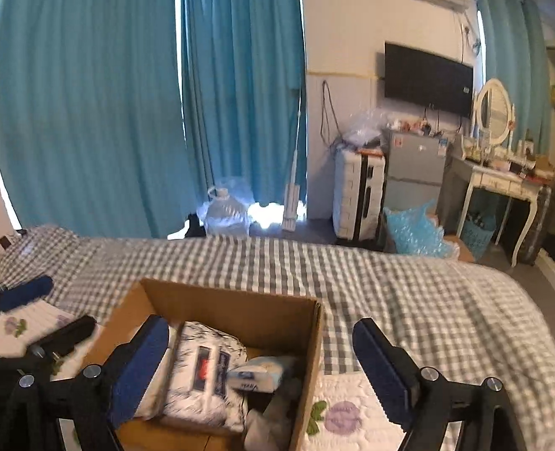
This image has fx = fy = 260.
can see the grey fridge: Yes
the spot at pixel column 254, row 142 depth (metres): 1.9
